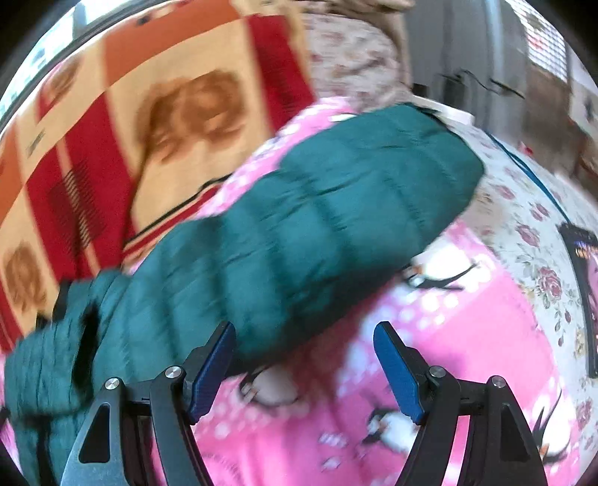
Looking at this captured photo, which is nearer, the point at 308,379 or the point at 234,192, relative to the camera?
the point at 308,379

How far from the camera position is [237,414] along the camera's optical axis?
5.43 inches

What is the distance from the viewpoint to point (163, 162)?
0.875 feet

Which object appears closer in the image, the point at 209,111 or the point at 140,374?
the point at 140,374

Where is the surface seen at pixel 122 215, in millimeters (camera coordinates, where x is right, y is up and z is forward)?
(-266, 74, 261)

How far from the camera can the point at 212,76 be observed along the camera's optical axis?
0.796ft

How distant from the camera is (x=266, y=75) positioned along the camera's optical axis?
0.830ft

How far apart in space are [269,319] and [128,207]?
301mm

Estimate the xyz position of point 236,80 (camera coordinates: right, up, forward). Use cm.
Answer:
(-9.5, 27.3, 24.9)

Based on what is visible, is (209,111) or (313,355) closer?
(313,355)

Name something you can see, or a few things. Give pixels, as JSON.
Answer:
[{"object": "sleeve", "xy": [318, 232]}, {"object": "pink penguin-print blanket", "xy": [448, 354]}]

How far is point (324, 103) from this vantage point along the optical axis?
261 millimetres

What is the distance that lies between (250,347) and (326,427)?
79 millimetres

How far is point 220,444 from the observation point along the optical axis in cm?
11.9

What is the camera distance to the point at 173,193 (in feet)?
0.91

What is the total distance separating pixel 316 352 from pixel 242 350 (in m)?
0.06

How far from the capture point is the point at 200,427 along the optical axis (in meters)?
0.13

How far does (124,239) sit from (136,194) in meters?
0.07
